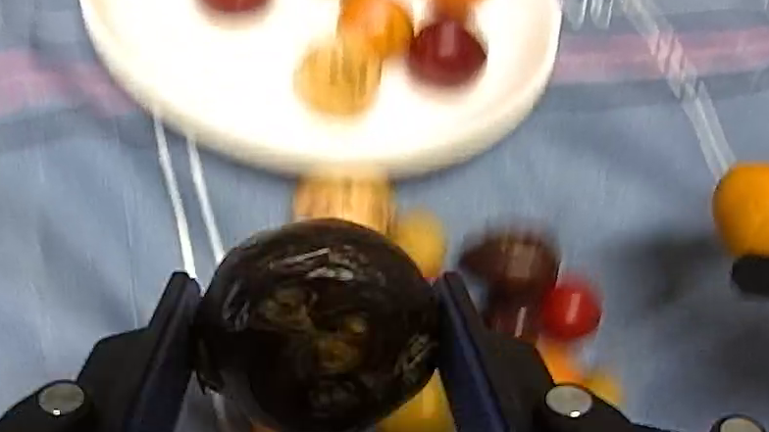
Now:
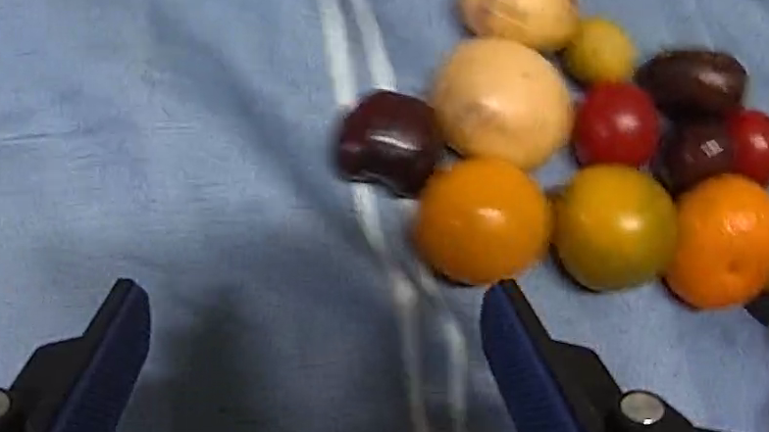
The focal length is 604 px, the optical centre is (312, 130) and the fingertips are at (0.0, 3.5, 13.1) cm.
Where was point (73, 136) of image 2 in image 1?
out of view
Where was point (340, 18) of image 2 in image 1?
[192, 231]
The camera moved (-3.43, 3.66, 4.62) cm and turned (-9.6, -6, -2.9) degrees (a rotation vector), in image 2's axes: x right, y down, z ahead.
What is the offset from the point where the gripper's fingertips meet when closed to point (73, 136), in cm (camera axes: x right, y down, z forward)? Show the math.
In image 1: out of view, so can't triangulate
Depth by eye ≈ 17.7 cm
Right of the camera ≈ -7.4 cm
Down from the camera ≈ 0.2 cm
From the fingertips = (right, down, depth) - fingertips = (-7.4, 0.2, 17.7) - (0.0, 3.5, 13.1) = (-7.4, -3.3, 4.6) cm
If I closed now, would that point be between the fingertips? no
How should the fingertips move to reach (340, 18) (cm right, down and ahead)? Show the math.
In image 1: (192, 231)
Lens distortion: small
Without the rotation = (192, 231) rotated by (9.6, 6, 2.9) degrees = (256, 124)
Shift in y = 124 - 18 = 106 px
Pixels from centre = 124 - 130 = -6 px
Depth = (focal length * move down - pixels from centre * move ahead) / shift = (604 * 3.66 - (-6) * 4.62) / 106 = (2210.64 - (-27.72)) / 106 = 2238.36 / 106 = 21.1 cm
Right of the camera = (x - centre x) * depth / focal length = (340 - 312) * 21.1 / 604 = 1.0 cm
Down from the camera = (y - centre y) * depth / focal length = (18 - 130) * 21.1 / 604 = -3.9 cm
From the fingertips = (right, down, depth) - fingertips = (1.0, -3.9, 21.1) - (0.0, 3.5, 13.1) = (1.0, -7.4, 8.0) cm
If I closed now, would that point be between the fingertips? no
